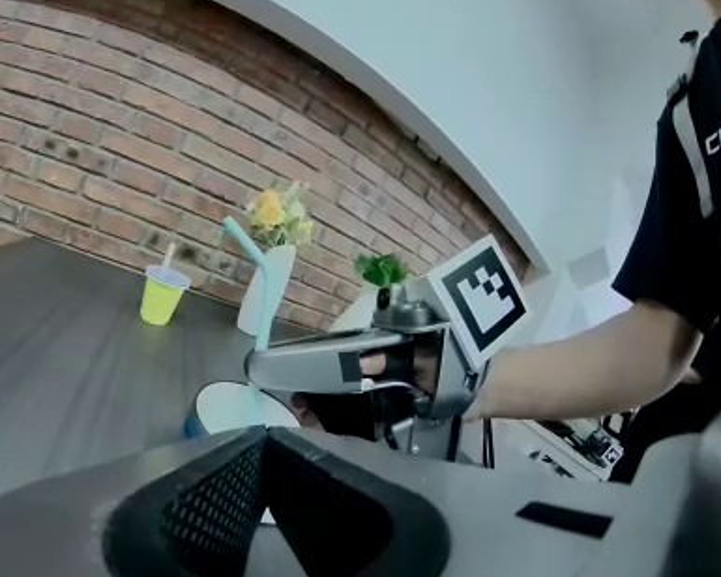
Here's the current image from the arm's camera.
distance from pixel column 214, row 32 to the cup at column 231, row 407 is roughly 32 in
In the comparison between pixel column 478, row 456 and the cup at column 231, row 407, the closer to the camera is the cup at column 231, row 407.
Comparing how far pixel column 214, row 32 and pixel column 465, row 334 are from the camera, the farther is pixel column 214, row 32.
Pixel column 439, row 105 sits 29 in from the camera.
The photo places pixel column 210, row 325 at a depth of 19 in.
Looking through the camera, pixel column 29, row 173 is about 13 in away.
